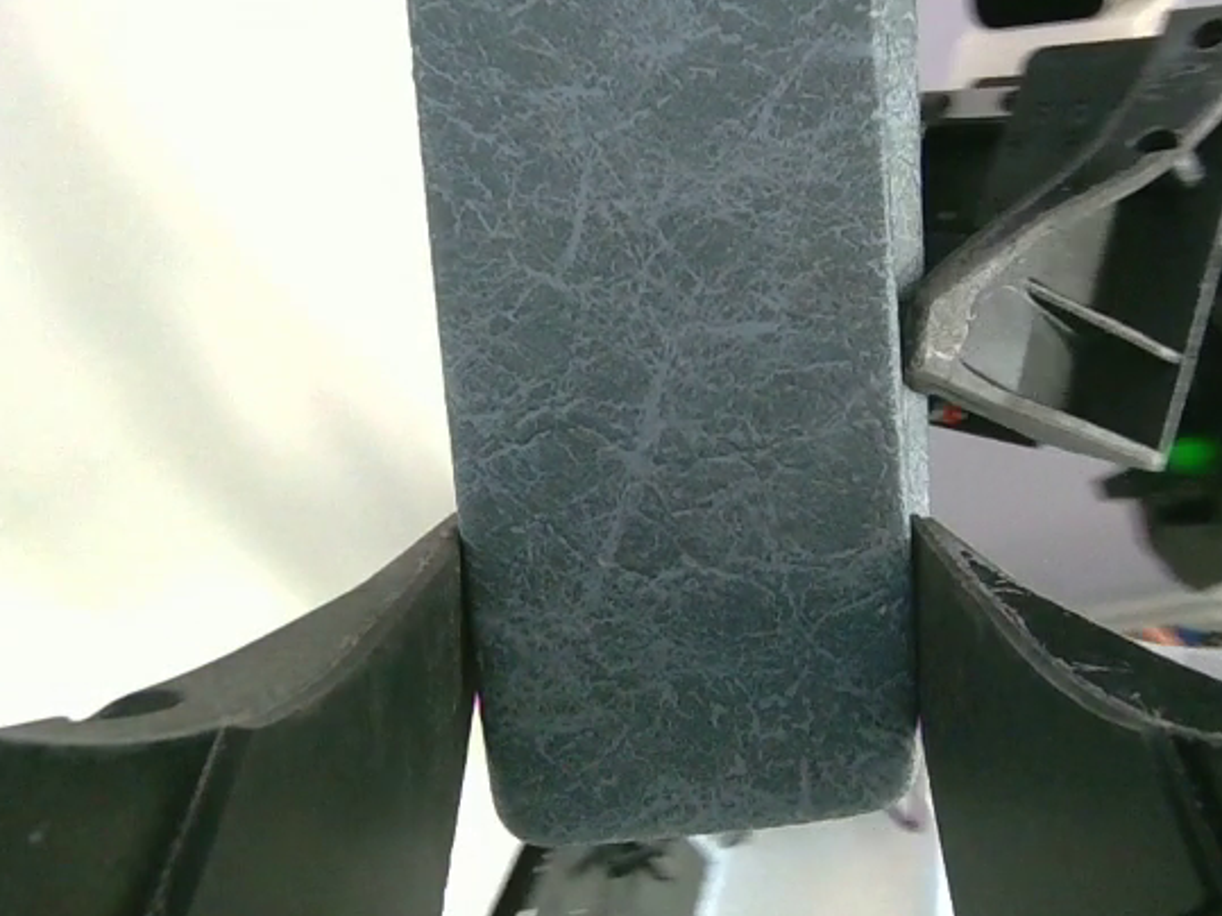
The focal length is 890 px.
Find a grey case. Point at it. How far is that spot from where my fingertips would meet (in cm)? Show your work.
Where the fingertips would meet: pixel (699, 534), depth ≈ 14.9 cm
Grey case: pixel (665, 71), depth ≈ 11.4 cm
Forward = object depth − fingertip depth = 11.4 − 14.9 = -3.5 cm
Right of the fingertips ≈ -0.4 cm
Down from the fingertips ≈ -6.4 cm
Total distance = √(forward² + right² + down²) = √((-3.5)² + (-0.4)² + (-6.4)²) = 7.3 cm
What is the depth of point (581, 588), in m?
0.117
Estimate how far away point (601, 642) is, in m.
0.118
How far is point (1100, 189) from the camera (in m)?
0.165
